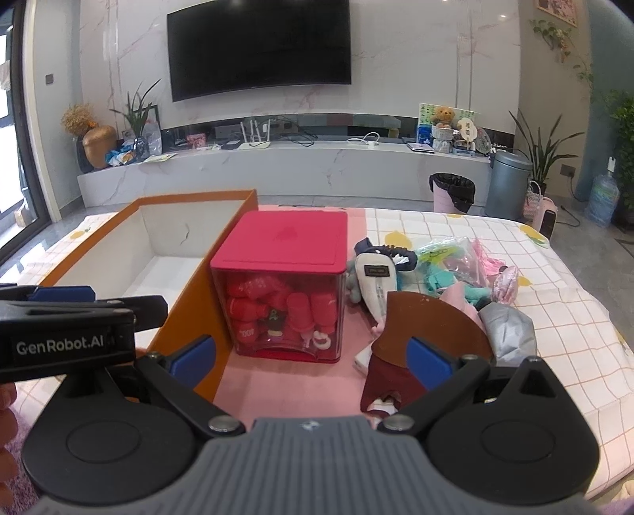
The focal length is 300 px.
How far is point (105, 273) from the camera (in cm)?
34.3
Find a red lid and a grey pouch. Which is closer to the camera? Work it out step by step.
Red lid: pixel (302, 242), depth ≈ 26.7 cm
Grey pouch: pixel (509, 328), depth ≈ 23.0 cm
Comparison: 23.0 < 26.7
Closer to the camera: grey pouch
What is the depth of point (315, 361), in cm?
29.2
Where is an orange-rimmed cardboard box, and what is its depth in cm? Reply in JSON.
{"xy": [157, 247], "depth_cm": 45.8}
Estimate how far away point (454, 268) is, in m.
0.363
